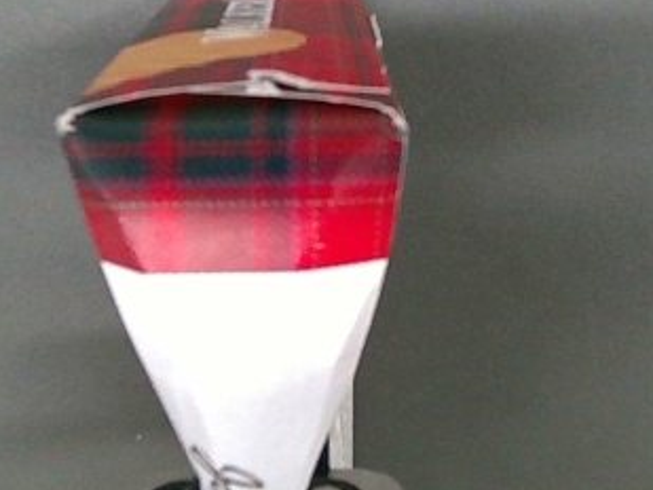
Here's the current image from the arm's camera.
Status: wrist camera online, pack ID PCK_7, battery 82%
Q1. Estimate the distance from the camera to point 180,265. Use m. Just the number.
A1. 0.102

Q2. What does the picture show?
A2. It shows a close-up of a cardboard box with a red, green and blue plaid pattern and a white section with some dark handwriting-like marks, in front of a plain grey background.

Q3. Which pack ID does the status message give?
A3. PCK_7

Q4. Is distance camera to the red cookie box at 237,178 smaller than 0.042m?
A4. no

Q5. What distance separates point 229,438 from the camera (m)? Just the number.
A5. 0.110

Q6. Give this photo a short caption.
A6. A red tartan box with a white end flap seen up close against a grey surface.

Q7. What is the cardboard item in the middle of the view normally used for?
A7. Packaging and holding goods

